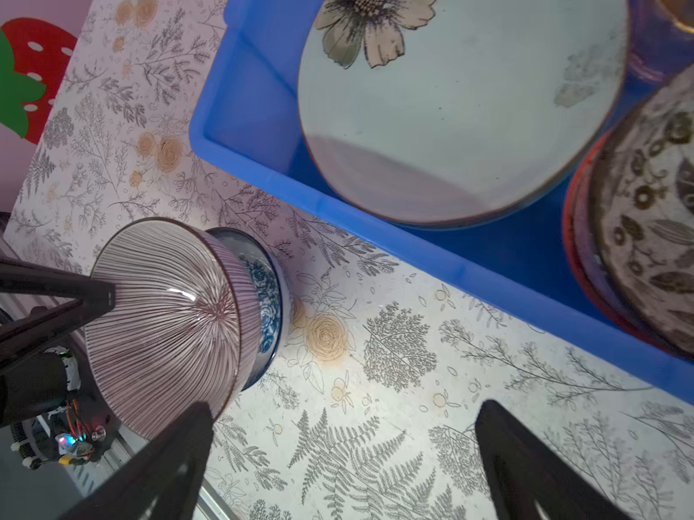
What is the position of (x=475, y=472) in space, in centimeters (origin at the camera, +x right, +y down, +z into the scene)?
(9.0, 14.0, 21.0)

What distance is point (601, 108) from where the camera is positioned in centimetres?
15.6

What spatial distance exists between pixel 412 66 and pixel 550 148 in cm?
10.5

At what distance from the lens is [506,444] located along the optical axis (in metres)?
0.080

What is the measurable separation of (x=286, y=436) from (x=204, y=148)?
0.227 meters

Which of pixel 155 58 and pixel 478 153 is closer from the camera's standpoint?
pixel 478 153

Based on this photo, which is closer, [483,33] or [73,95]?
[483,33]

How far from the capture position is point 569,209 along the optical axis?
14.2cm

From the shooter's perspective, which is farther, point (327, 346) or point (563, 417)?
point (327, 346)

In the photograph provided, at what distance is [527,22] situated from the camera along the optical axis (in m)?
0.180

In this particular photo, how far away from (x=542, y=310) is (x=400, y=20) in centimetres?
20.6

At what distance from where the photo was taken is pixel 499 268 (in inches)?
8.09

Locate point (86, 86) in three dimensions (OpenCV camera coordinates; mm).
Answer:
(-347, -217, 380)

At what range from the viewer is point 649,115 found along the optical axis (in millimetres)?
115

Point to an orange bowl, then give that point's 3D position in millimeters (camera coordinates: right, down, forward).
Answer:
(577,234), at (106, -11, 135)

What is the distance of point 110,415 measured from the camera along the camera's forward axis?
1.049 ft

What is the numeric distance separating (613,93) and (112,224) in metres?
0.470

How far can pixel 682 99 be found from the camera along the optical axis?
4.68 inches

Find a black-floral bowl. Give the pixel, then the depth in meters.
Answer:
(690,216), 0.144 meters
